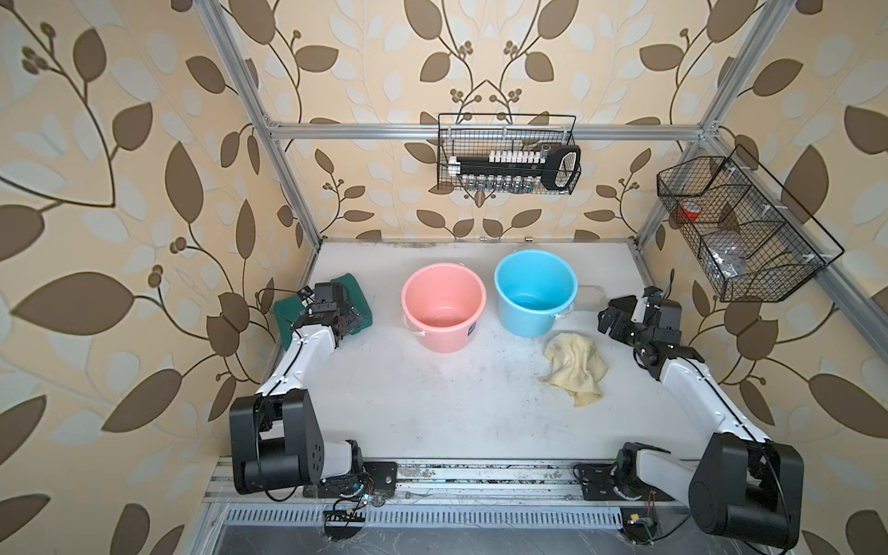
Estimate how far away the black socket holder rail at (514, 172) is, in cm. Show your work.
True size ≈ 11.5 cm
Edges: (513, 150), (516, 193)
Apparent size = √((516 − 513)² + (193 − 150)²) = 43 px
Focal length ≈ 340 px
Distance from the camera = focal length × true size / apparent size = 340 × 11.5 / 43 = 90.9 cm
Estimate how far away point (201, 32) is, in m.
0.74
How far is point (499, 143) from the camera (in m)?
0.94
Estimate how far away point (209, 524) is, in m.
0.70
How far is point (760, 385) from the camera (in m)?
0.78
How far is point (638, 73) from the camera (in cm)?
83.7
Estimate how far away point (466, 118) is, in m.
0.92
